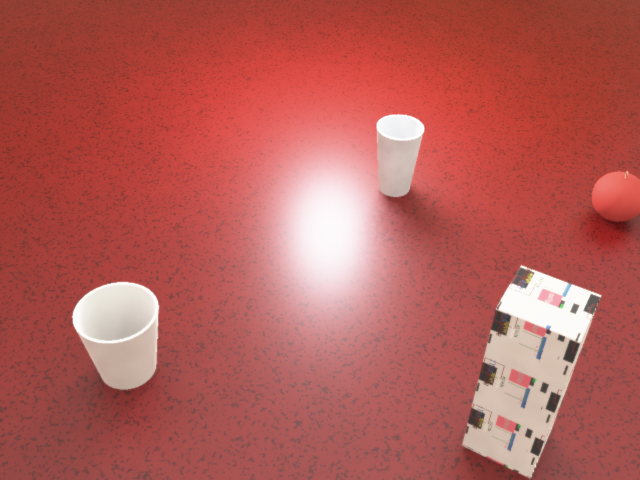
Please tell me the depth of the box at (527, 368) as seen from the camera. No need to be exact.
693 millimetres.
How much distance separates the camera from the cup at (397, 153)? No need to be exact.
About 1083 millimetres.
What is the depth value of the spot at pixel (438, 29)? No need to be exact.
About 1591 millimetres from the camera.
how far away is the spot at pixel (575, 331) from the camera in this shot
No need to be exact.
The depth is 651 millimetres.
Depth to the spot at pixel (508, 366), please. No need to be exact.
About 705 millimetres from the camera.
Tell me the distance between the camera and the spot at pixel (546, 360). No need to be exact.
675 millimetres or so.
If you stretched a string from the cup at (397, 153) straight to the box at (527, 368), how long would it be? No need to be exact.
About 466 millimetres, straight-line.
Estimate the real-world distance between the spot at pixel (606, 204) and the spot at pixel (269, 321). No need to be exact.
Straight line: 515 millimetres.
